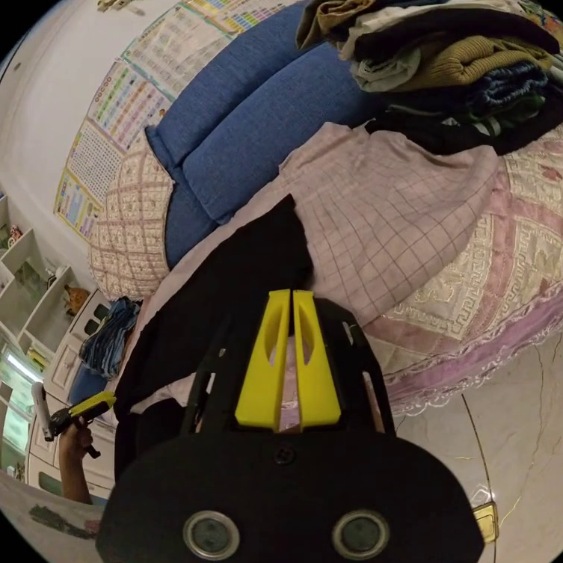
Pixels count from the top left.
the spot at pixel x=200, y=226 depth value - 122.3 centimeters.
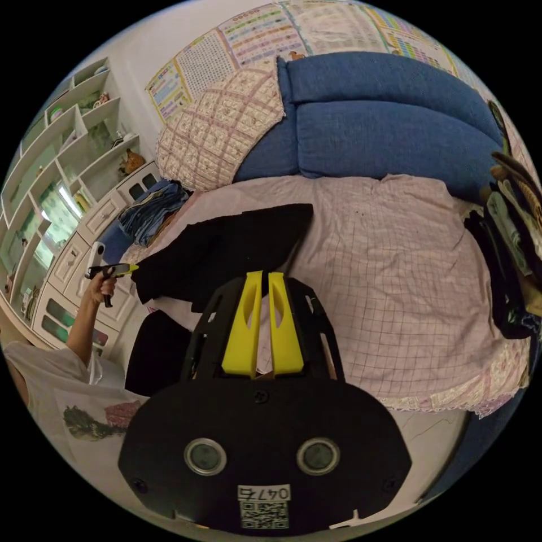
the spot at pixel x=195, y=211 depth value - 101.8 centimeters.
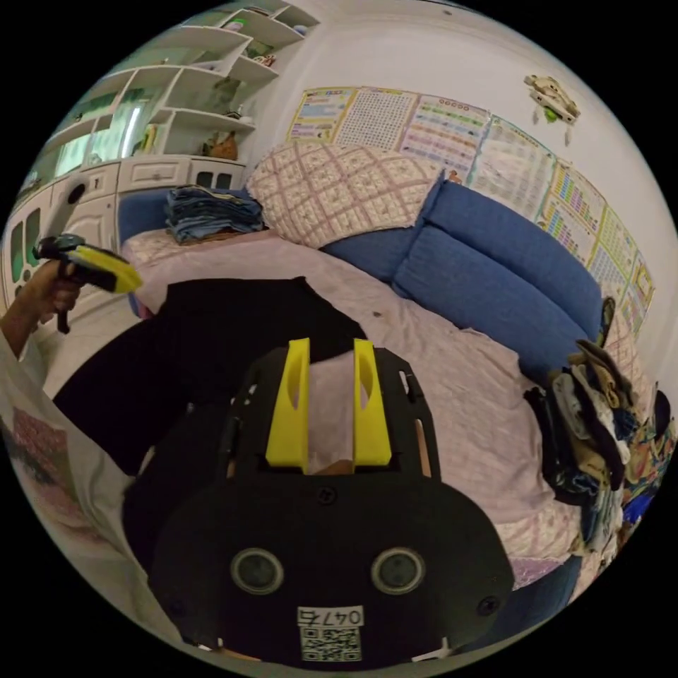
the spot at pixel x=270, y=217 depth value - 118.1 centimeters.
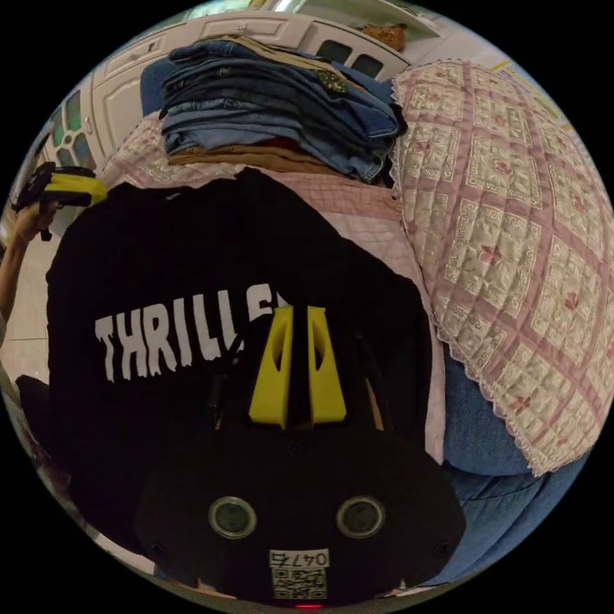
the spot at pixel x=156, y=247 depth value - 23.1 centimeters.
